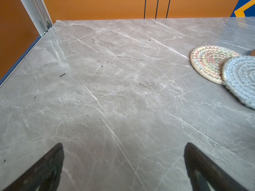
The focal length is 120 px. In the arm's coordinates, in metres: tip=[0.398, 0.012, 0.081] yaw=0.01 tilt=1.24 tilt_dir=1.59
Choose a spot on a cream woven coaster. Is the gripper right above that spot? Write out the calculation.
Cream woven coaster: pixel (209, 62)
Going straight down, the gripper lands at: (124, 171)
Gap right in the image ≈ 0.166 m
Gap up in the image ≈ 0.159 m
Image right, in the arm's axes = (cos(yaw), sin(yaw)) = (cos(0.01), sin(0.01)) = (1.000, 0.010)
Image up, in the arm's axes = (-sin(yaw), cos(yaw)) = (-0.010, 1.000)
Move = gap right × image right + gap up × image up = 0.166 × (1.000, 0.010) + 0.159 × (-0.010, 1.000) = (0.164, 0.161) m
Target = tip + move = (0.398, 0.012) + (0.164, 0.161) = (0.562, 0.173) m
Length of the move = √(0.164² + 0.161²) = 0.230 m
Lined up (within 0.02 m)? 0.230 ≥ 0.02, so no
